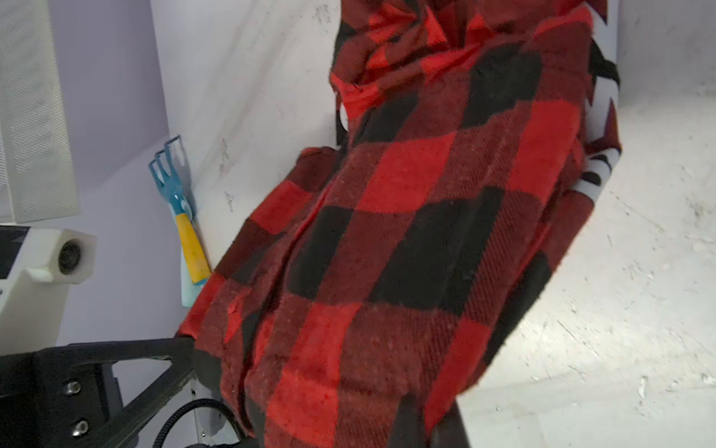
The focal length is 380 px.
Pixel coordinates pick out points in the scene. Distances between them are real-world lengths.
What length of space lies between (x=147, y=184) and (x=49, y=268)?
1.413 ft

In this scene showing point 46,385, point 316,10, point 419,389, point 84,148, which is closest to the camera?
point 419,389

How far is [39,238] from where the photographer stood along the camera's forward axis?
28.1 centimetres

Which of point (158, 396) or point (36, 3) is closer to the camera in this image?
point (158, 396)

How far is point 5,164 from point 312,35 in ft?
1.14

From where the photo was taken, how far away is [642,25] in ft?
0.55

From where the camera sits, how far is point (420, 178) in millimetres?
140

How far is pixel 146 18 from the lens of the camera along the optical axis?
66.4cm

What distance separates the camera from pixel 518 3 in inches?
7.15

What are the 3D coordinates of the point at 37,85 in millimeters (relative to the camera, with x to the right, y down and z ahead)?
(-353, -150, 493)

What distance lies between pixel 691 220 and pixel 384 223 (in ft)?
0.53

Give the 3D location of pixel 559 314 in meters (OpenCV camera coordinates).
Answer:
(0.128, 0.054, 0.226)

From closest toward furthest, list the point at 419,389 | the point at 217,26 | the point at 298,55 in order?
the point at 419,389
the point at 298,55
the point at 217,26

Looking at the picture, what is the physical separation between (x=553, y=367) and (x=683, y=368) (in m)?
0.07

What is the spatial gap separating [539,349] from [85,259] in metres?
0.31

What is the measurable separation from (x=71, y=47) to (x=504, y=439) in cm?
72.7

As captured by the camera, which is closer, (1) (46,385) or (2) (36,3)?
(1) (46,385)

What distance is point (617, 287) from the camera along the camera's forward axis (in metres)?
0.20

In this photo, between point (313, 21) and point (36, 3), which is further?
point (36, 3)

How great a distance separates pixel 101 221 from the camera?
64.1 centimetres

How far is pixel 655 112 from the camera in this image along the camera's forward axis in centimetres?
16.9

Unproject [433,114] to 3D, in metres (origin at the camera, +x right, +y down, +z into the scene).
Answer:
(0.035, -0.046, 0.165)

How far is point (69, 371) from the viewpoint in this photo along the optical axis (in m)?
0.26
